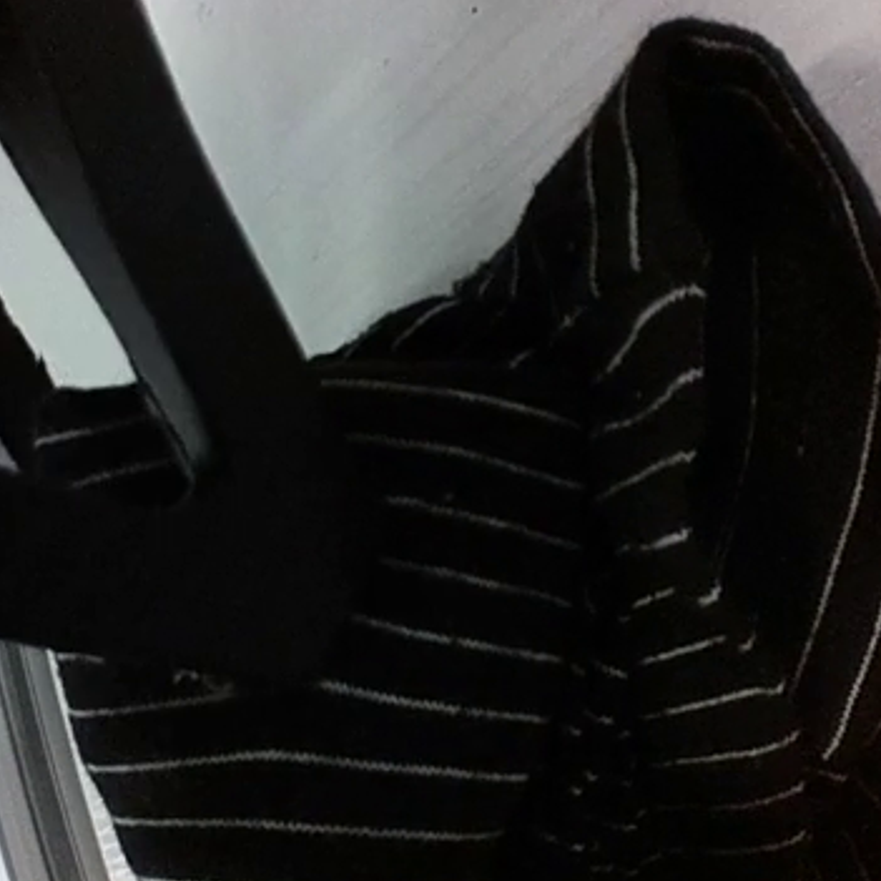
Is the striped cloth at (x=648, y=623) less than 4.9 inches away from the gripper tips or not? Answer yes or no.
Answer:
Yes.
